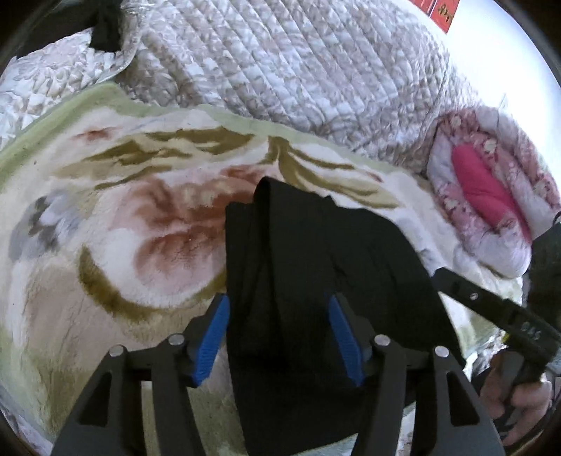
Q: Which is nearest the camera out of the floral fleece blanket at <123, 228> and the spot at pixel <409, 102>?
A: The floral fleece blanket at <123, 228>
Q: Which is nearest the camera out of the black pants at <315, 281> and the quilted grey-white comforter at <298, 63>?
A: The black pants
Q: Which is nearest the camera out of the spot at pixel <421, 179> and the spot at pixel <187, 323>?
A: The spot at pixel <187, 323>
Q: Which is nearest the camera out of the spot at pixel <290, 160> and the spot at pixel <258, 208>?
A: The spot at pixel <258, 208>
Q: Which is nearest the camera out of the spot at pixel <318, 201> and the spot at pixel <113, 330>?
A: The spot at pixel <113, 330>
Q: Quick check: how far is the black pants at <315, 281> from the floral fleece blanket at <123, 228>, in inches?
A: Roughly 6 in
